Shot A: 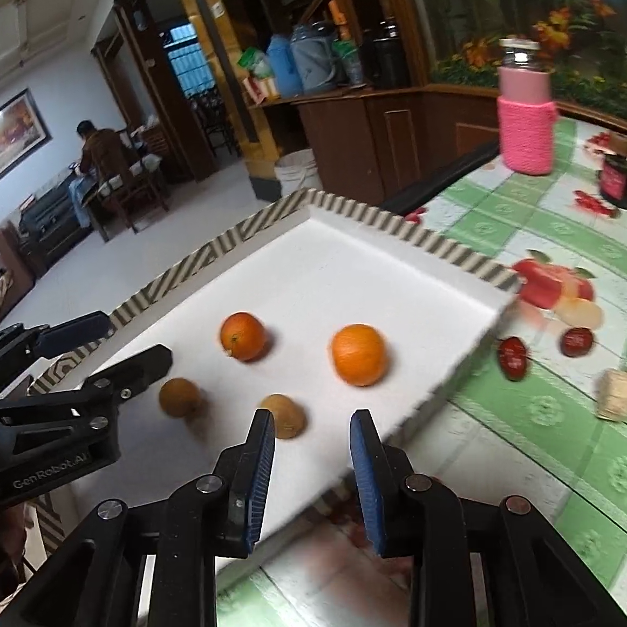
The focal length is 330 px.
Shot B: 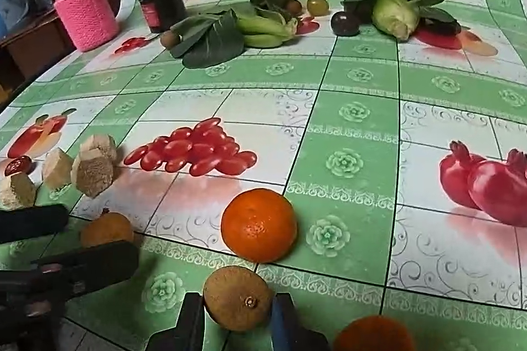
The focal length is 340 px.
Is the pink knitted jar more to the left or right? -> left
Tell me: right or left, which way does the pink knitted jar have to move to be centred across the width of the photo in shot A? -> left
